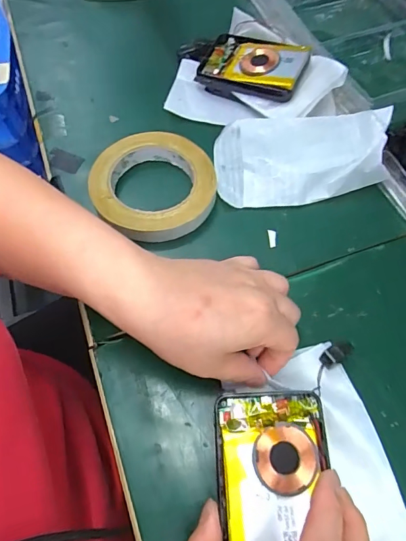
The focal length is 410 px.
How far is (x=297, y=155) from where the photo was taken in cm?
37.4

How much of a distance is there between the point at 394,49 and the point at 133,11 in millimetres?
331

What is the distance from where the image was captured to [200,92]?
0.45 m

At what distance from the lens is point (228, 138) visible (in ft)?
1.33

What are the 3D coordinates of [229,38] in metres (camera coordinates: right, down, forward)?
(0.029, -0.260, 0.455)

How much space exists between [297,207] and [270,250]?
53 mm

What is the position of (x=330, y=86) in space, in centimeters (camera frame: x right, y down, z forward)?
(13.0, -18.8, 41.5)

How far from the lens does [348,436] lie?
27.3cm

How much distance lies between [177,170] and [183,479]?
0.895 ft

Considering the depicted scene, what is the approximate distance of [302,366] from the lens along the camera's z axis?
1.014 ft

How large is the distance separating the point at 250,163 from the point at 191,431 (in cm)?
23.6

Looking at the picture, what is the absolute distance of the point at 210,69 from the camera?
0.44m

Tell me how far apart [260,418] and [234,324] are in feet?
0.24

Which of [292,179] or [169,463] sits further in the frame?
[292,179]

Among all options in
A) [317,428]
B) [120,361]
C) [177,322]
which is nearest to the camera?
[177,322]

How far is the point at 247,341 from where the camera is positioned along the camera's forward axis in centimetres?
25.3

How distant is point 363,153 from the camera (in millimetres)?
361

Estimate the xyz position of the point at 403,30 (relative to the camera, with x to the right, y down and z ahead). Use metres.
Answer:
(0.237, -0.285, 0.482)

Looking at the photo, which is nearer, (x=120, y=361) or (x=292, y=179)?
(x=120, y=361)

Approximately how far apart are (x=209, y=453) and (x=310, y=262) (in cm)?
17.5

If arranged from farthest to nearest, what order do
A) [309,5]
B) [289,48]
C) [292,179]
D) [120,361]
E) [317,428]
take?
[309,5] → [289,48] → [292,179] → [120,361] → [317,428]

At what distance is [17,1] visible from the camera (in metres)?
0.53
